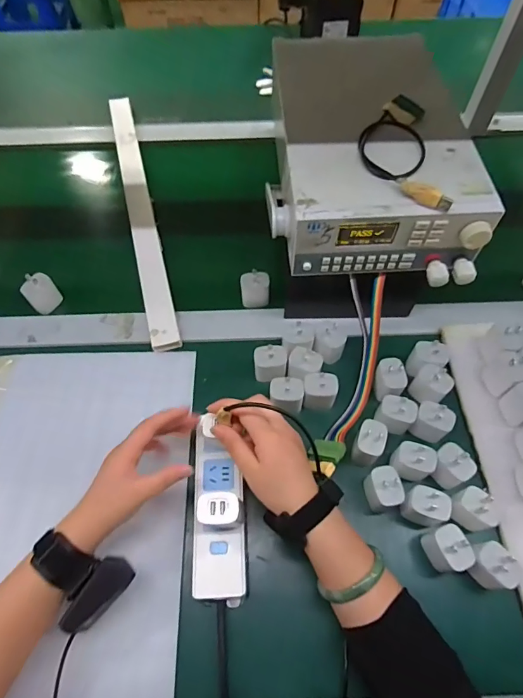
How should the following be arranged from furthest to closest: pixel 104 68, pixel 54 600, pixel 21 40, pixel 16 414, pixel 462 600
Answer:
pixel 104 68
pixel 21 40
pixel 16 414
pixel 462 600
pixel 54 600

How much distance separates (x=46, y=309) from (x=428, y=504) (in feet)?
1.878

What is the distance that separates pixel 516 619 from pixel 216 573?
0.307m

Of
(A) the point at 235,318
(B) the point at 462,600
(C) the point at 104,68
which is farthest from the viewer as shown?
(C) the point at 104,68

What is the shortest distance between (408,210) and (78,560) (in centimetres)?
47.2

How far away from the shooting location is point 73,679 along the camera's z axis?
1.304ft

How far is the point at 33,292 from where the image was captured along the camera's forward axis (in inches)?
23.70

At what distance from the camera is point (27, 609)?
0.379 metres

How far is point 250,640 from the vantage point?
1.409ft

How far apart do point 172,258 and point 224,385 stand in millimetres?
371

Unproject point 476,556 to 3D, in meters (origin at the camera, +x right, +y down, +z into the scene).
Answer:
(0.212, 0.205, 0.417)

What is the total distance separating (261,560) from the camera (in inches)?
18.04

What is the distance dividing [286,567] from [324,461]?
0.117 meters

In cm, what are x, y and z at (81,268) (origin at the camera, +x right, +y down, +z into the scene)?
(-49.0, -21.9, 115.0)

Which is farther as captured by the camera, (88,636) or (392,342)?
(392,342)

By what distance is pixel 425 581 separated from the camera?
444 millimetres

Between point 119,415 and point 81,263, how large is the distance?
0.753 metres

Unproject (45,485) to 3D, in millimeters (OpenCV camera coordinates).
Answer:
(-248, 157, 486)

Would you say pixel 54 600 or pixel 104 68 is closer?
pixel 54 600

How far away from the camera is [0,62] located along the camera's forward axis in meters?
1.012

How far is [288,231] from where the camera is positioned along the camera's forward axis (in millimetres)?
473

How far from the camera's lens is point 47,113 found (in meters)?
1.112
